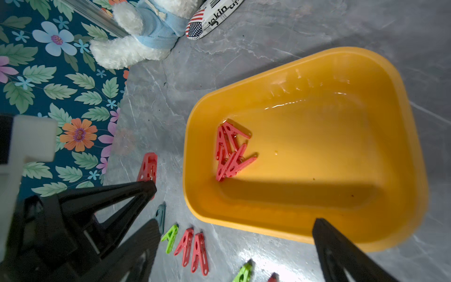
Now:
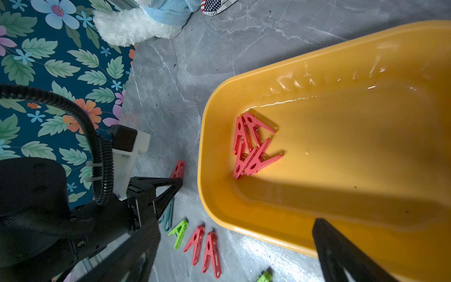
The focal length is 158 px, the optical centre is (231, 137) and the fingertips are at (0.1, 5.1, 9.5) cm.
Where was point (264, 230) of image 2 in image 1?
[244, 222]
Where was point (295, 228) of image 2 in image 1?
[268, 217]
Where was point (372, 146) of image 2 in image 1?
[324, 143]
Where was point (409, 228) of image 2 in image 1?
[354, 209]
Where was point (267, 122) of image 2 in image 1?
[242, 129]
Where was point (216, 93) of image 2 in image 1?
[197, 106]
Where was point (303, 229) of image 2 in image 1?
[275, 217]
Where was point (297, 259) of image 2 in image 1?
[272, 248]
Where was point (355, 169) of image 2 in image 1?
[313, 164]
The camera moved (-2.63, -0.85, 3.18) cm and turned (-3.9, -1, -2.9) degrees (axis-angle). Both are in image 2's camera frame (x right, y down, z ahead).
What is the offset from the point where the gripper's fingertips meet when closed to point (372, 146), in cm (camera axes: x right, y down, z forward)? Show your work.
In image 1: (324, 143)
Lens distortion: small
Without the rotation = (324, 143) rotated by (3.9, 1, 2.9) degrees = (327, 137)
Shift in x = 327 - 372 = -45 px
Pixels from centre = 327 - 231 = 96 px
Depth = (focal length × move right - pixels from centre × move ahead) / shift = (158 × (-2.63) - 96 × 3.18) / (-45) = (-415.54 - 305.28) / (-45) = -720.82 / (-45) = 16.0 cm
Right of the camera = (x - centre x) × depth / focal length = (372 - 231) × 16.0 / 158 = 14.3 cm
Down from the camera = (y - centre y) × depth / focal length = (146 - 137) × 16.0 / 158 = 0.9 cm
Offset = (right, down, depth) - fingertips = (14.3, 0.9, 16.0) - (0.1, 5.1, 9.5) = (14.2, -4.2, 6.5) cm
Between the fingers? no
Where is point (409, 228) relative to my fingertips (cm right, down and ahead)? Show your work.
In image 1: (354, 209)
Lens distortion: small
Without the rotation = (354, 209) rotated by (3.9, 1, 2.9) degrees = (351, 203)
Shift in x = 351 - 409 = -58 px
Pixels from centre = 351 - 231 = 120 px
Depth = (focal length × move right - pixels from centre × move ahead) / shift = (158 × (-2.63) - 120 × 3.18) / (-58) = (-415.54 - 381.6) / (-58) = -797.14 / (-58) = 13.7 cm
Right of the camera ≈ 15.5 cm
Down from the camera ≈ 7.4 cm
Offset = (right, down, depth) - fingertips = (15.5, 7.4, 13.7) - (0.1, 5.1, 9.5) = (15.4, 2.3, 4.2) cm
Between the fingers? no
